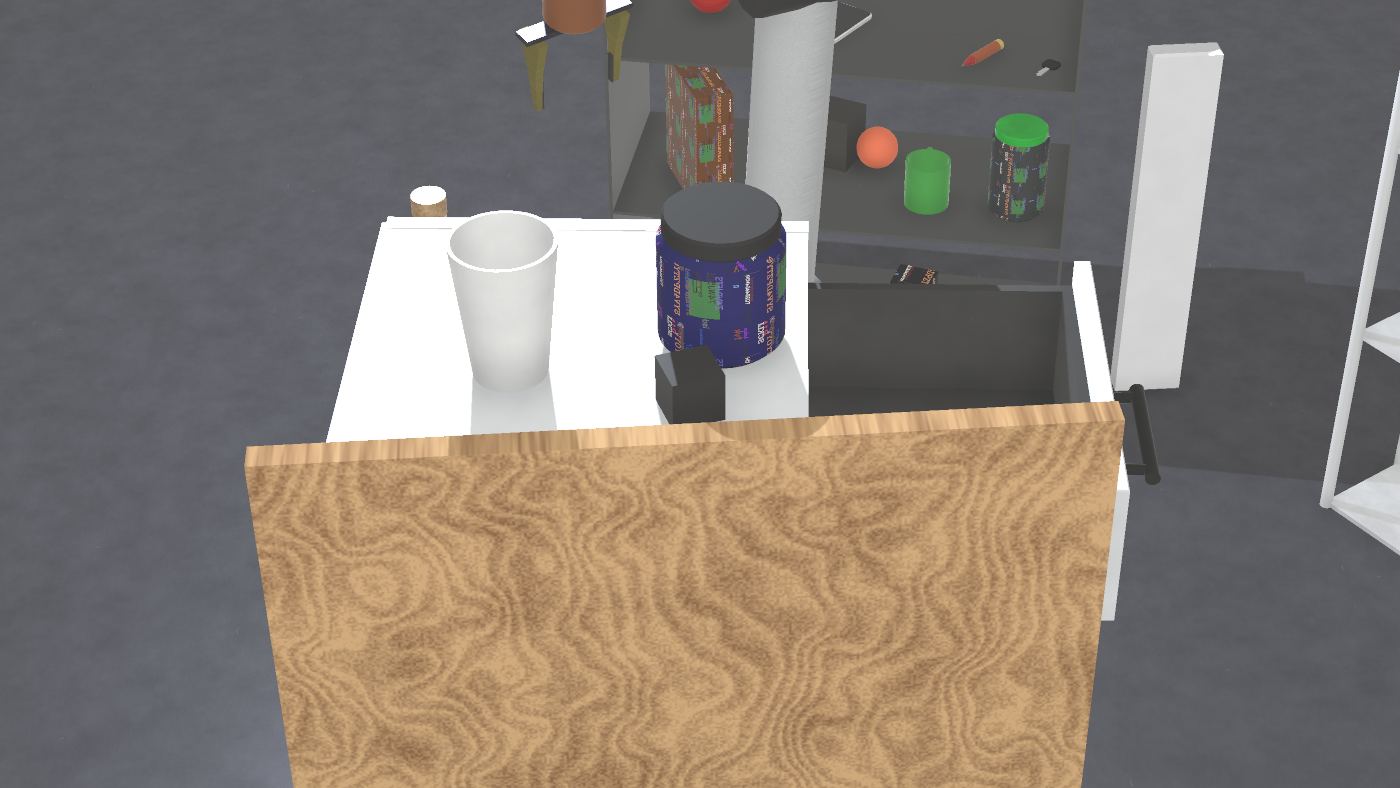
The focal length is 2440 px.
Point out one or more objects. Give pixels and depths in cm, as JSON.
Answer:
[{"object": "cup", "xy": [505, 295], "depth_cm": 158.8}, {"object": "block", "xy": [690, 386], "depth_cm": 159.3}]

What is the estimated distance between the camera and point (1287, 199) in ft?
14.298

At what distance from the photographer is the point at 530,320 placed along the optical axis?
63.38 inches

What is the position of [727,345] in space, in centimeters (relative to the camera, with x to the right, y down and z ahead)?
(1.9, -3.3, 164.7)

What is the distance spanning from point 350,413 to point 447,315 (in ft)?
0.415

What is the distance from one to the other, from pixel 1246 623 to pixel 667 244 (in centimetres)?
203.8

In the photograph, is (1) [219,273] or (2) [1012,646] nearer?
(2) [1012,646]

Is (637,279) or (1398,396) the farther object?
(1398,396)

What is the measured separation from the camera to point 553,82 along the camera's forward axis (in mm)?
4720

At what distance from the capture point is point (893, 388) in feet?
6.110

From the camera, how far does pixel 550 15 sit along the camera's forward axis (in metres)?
2.477

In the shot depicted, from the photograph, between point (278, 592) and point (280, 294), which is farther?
point (280, 294)

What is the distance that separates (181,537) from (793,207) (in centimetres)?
178.0

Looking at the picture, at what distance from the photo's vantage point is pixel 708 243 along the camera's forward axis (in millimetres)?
1605

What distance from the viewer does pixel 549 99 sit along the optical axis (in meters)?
4.668

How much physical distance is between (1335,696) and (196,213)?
2168 mm

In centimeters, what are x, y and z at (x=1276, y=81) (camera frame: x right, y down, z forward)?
(111.1, -60.2, 469.9)

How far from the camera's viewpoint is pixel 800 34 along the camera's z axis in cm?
199.5
